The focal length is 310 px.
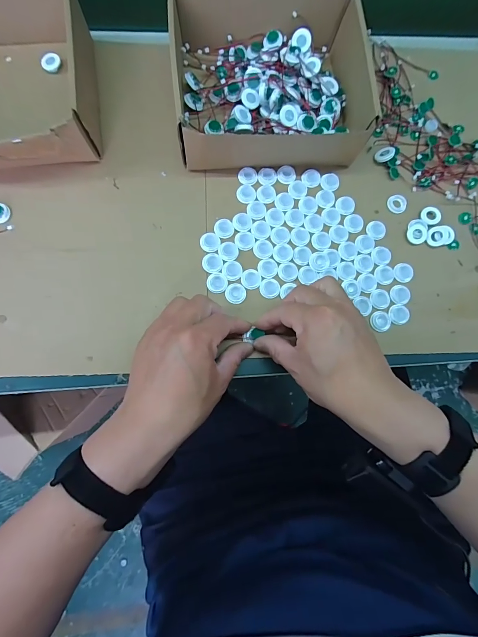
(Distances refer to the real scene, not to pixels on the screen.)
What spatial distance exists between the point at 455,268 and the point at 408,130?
0.19m

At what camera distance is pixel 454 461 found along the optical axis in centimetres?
24.5

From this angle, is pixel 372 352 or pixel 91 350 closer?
pixel 372 352

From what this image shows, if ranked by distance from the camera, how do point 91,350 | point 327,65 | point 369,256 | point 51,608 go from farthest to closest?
point 327,65
point 369,256
point 91,350
point 51,608

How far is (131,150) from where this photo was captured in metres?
0.37

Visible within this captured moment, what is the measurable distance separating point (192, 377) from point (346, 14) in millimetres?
449

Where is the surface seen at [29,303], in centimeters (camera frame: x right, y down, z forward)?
(-22.1, -1.6, 33.2)

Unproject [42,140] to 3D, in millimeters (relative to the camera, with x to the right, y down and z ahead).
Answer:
(-197, -178, 313)

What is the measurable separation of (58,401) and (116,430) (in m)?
0.63

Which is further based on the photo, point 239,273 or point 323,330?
point 239,273

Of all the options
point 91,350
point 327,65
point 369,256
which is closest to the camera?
point 91,350

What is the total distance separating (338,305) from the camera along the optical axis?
273mm

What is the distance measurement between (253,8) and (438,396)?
1.16m

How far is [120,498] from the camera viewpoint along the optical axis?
0.800 feet

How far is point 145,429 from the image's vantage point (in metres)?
0.25

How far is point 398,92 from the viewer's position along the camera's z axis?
0.41 m

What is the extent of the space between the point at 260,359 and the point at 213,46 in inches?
15.30

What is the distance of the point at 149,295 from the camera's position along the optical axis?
355 millimetres

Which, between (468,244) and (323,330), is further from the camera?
(468,244)

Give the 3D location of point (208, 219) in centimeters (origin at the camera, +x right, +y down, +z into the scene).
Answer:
(-3.6, -11.6, 36.5)

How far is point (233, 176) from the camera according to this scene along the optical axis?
0.38m

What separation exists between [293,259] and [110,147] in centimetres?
25.4

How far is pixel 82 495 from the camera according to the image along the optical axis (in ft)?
0.78
